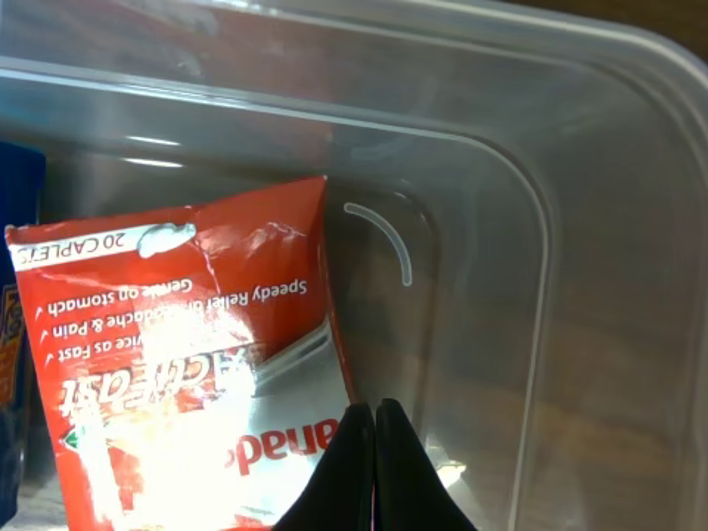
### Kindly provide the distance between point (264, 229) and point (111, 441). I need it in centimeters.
approximately 5.6 cm

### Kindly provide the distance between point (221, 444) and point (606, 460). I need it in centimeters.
approximately 13.3 cm

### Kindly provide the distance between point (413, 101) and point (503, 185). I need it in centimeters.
approximately 3.9 cm

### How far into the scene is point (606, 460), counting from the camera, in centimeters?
approximately 16.2 cm

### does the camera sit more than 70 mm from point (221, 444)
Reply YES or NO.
YES

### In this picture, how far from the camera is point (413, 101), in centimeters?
approximately 14.6 cm

